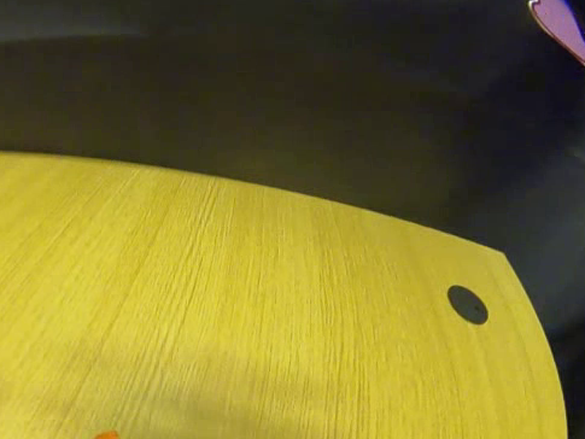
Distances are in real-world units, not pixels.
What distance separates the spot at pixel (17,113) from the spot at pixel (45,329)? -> Estimated: 32.8 centimetres.
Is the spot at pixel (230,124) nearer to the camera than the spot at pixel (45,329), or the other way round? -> The spot at pixel (45,329) is closer.
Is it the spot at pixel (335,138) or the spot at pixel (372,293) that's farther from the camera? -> That would be the spot at pixel (335,138).
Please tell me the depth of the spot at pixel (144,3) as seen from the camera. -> The depth is 30.1 centimetres.
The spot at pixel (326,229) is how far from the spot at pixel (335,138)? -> That's roughly 11.2 centimetres.
